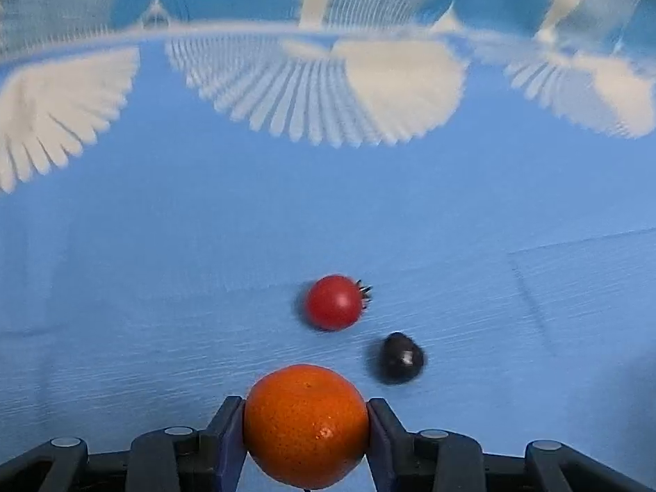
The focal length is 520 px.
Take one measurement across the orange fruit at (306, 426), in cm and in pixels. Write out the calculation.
Real size ≈ 3.3 cm
Endpoints: (306, 365), (306, 488)
Size in the image = 488 − 365 = 123 px
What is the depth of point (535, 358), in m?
0.304
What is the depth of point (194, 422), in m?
0.257
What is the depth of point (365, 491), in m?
0.249
